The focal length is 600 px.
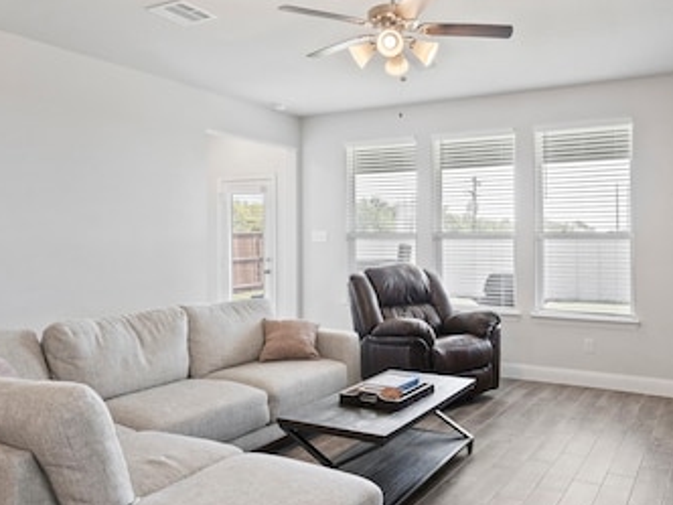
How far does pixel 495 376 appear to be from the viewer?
15.7 feet

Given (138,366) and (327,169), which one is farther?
(327,169)

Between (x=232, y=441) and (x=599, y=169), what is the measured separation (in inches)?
147

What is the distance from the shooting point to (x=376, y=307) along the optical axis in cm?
483

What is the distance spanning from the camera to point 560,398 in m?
4.69

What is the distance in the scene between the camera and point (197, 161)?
5.45m

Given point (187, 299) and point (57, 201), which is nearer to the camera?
point (57, 201)

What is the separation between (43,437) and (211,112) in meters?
4.28

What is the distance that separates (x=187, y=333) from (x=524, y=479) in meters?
2.20

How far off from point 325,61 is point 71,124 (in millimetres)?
1887

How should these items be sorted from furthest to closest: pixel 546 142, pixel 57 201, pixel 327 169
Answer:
pixel 327 169, pixel 546 142, pixel 57 201

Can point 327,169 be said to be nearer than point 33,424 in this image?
No

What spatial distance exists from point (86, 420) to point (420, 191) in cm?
461

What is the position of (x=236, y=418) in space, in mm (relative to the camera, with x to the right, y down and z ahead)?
(-521, 886, 3294)

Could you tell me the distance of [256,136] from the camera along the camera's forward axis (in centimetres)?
614

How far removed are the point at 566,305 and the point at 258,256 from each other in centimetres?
375

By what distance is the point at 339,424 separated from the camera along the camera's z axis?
2819 millimetres

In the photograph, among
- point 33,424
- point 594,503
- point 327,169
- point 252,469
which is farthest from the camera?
point 327,169

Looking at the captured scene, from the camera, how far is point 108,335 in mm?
3484

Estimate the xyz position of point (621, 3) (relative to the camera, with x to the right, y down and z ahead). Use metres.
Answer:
(1.63, -1.42, 3.21)

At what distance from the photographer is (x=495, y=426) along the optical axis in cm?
405

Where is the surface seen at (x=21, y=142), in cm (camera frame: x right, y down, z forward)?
(-208, -74, 420)

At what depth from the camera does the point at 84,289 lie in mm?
4582
